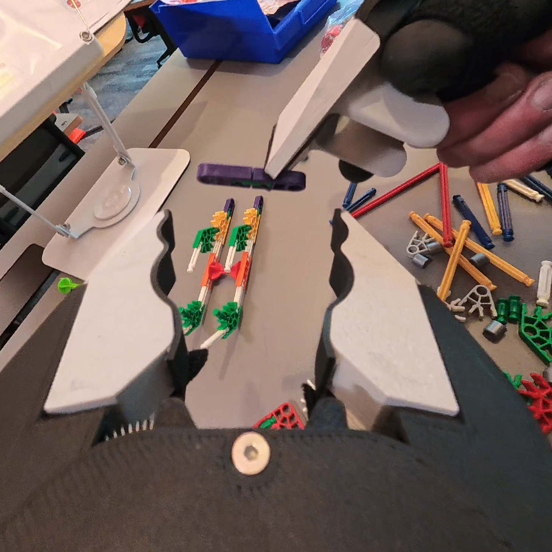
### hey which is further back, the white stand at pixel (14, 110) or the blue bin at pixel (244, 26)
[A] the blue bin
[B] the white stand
A

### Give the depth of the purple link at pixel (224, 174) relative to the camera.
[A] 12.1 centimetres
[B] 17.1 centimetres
A

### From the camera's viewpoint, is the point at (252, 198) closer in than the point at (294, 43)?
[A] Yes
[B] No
A

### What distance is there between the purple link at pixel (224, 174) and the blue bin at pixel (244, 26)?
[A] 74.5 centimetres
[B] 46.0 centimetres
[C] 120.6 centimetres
B

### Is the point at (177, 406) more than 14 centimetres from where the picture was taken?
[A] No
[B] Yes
A

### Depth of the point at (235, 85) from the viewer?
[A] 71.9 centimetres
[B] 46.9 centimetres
B

